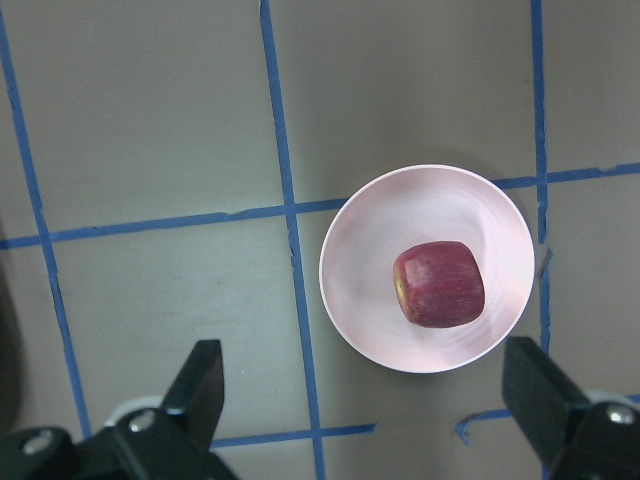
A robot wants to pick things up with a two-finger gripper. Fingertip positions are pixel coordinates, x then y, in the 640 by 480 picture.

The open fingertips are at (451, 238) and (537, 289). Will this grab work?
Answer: No

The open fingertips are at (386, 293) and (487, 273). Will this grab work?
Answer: Yes

